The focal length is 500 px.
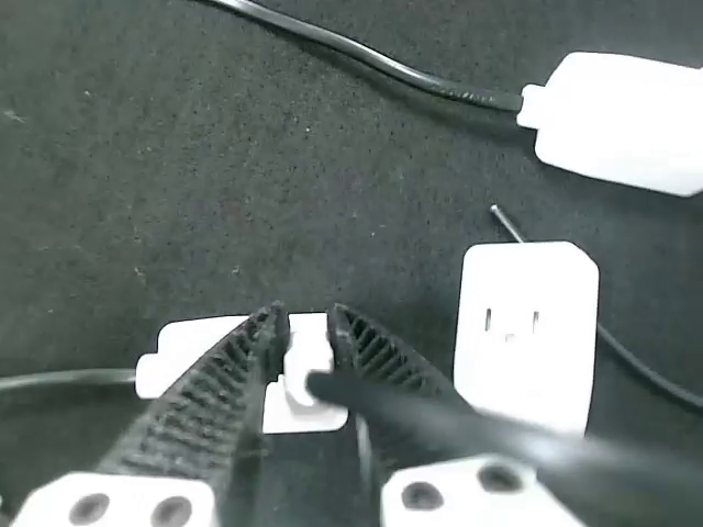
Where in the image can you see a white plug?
(199, 346)

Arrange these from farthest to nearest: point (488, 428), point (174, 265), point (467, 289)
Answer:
point (174, 265)
point (467, 289)
point (488, 428)

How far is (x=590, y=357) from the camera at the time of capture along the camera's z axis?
11.7 centimetres

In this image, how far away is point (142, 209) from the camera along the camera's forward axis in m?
0.16

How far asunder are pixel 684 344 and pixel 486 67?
99 millimetres

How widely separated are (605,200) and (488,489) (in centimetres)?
10.3

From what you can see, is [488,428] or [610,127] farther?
[610,127]

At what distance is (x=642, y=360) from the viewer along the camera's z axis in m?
0.14

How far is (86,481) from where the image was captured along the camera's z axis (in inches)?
2.92

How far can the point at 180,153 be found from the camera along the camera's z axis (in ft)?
0.52

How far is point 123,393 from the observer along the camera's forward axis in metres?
0.15

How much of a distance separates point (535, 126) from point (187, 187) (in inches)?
4.18

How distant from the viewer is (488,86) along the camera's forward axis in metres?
0.16

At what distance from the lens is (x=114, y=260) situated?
155mm

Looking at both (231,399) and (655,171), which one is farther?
(655,171)

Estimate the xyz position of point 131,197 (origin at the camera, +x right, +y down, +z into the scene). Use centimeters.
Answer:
(-6.8, -1.9, 15.8)

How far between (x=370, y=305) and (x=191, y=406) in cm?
6.6

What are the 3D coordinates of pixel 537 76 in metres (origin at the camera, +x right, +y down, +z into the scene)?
(0.060, -0.056, 0.156)

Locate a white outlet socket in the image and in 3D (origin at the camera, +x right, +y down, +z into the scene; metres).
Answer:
[527,351], at (0.043, 0.023, 0.119)
